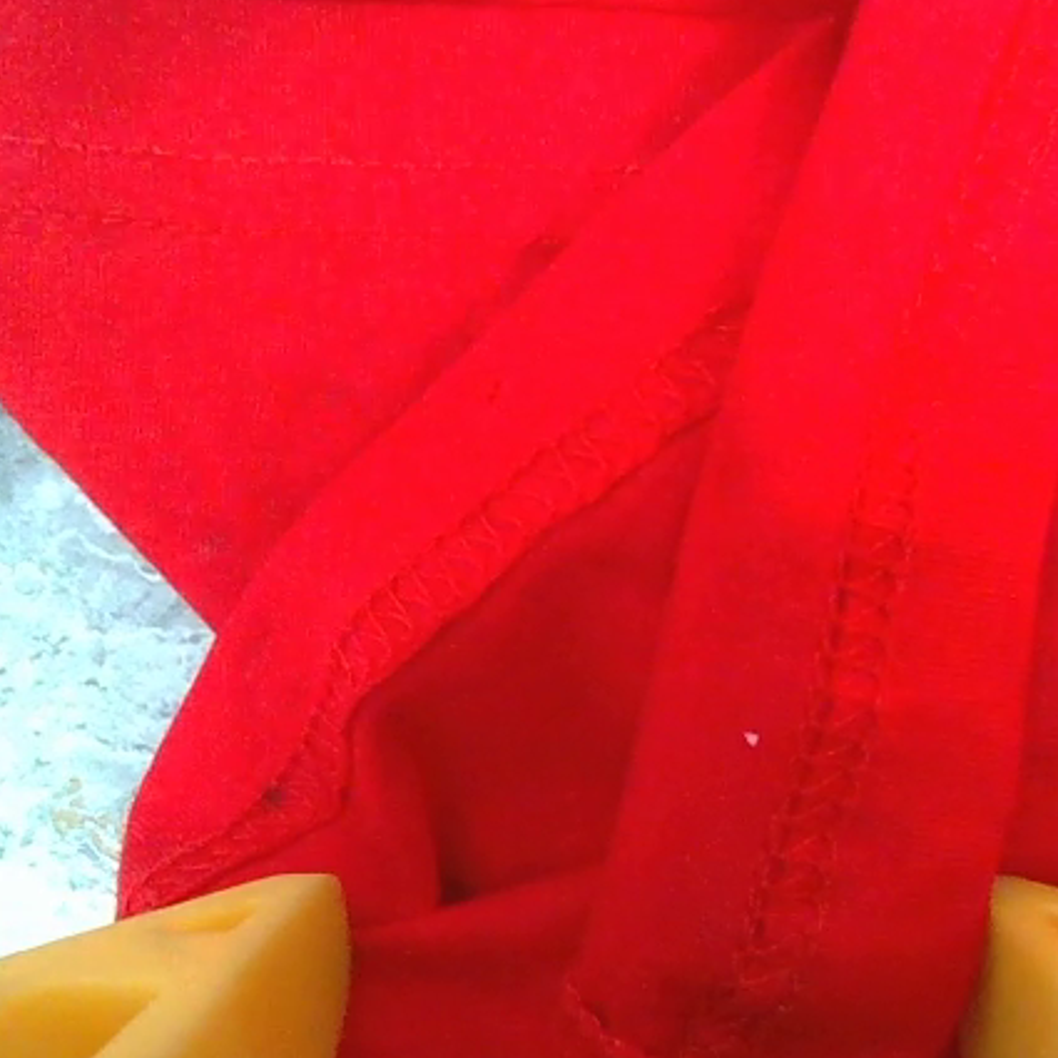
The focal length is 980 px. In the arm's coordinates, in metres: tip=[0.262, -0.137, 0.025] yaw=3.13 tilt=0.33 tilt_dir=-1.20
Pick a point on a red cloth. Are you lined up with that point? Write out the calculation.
Red cloth: at (820, 591)
Spot straight below the gripper: (645, 931)
Gap right in the image ≈ 0.016 m
Gap up in the image ≈ 0.034 m
Image right, in the arm's axes = (cos(yaw), sin(yaw)) = (cos(3.13), sin(3.13)) = (-1.000, 0.012)
Image up, in the arm's axes = (-sin(yaw), cos(yaw)) = (-0.012, -1.000)
Move = gap right × image right + gap up × image up = 0.016 × (-1.000, 0.012) + 0.034 × (-0.012, -1.000) = (-0.016, -0.034) m
New position = tip + move = (0.262, -0.137) + (-0.016, -0.034) = (0.246, -0.171) m
Length of the move = √((-0.016)² + (-0.034)²) = 0.038 m
Lined up (within 0.02 m)? 0.038 ≥ 0.02, so no
